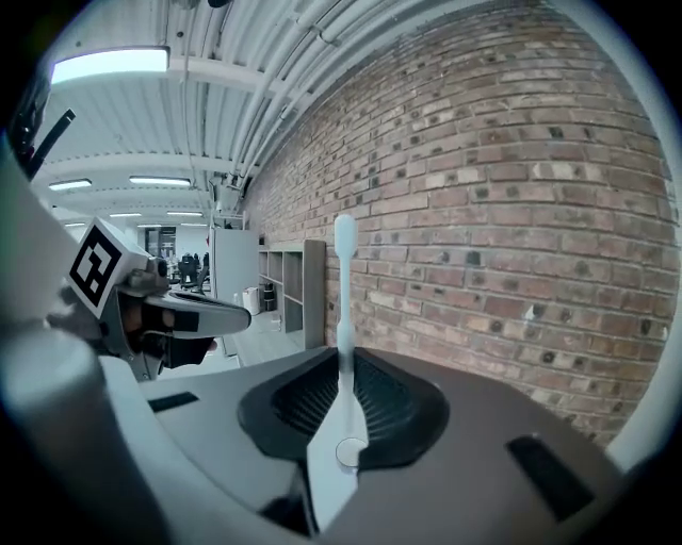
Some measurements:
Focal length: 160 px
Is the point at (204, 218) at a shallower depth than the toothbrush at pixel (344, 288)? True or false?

false

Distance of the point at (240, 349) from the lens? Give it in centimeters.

74.0 centimeters

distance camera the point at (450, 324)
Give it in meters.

0.417 meters

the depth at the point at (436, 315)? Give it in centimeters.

45.0 centimeters

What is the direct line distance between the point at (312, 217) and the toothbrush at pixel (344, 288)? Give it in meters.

0.917 meters

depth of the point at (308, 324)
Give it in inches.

32.2 inches

